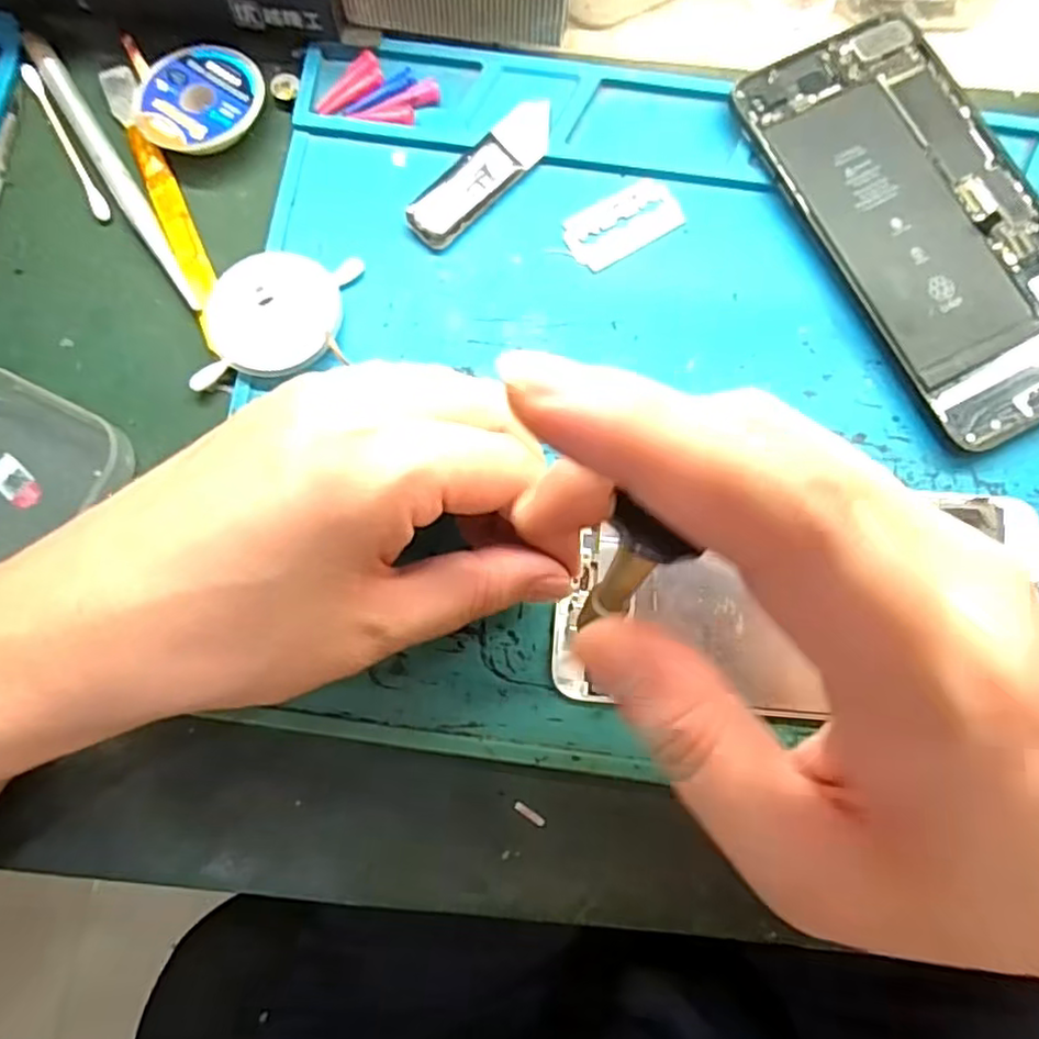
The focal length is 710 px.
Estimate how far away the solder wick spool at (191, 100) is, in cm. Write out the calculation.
Opposite edges: (133, 99), (265, 99)
True size parallel to the image plane ~ 4.7 cm
Size in pixels = 265 - 133 = 132 px
Depth = focal length * true size / size in pixels = 710 * 4.7 / 132 = 25.3 cm
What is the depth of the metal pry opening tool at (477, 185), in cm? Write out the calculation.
Opposite edges: (413, 233), (550, 105)
True size parallel to the image plane ~ 6.6 cm
Size in pixels = sqrt((550 - 413)**2 + (233 - 105)**2) = 187 px
Depth = focal length * true size / size in pixels = 710 * 6.6 / 187 = 25.1 cm
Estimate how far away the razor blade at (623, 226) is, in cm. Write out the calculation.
Opposite edges: (570, 254), (673, 195)
True size parallel to the image plane ~ 4.2 cm
Size in pixels = sqrt((673 - 570)**2 + (254 - 195)**2) = 119 px
Depth = focal length * true size / size in pixels = 710 * 4.2 / 119 = 25.1 cm
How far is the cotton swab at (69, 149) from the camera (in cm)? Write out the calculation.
Opposite edges: (24, 63), (108, 224)
True size parallel to the image plane ~ 6.6 cm
Size in pixels = sqrt((108 - 24)**2 + (224 - 63)**2) = 182 px
Depth = focal length * true size / size in pixels = 710 * 6.6 / 182 = 25.7 cm
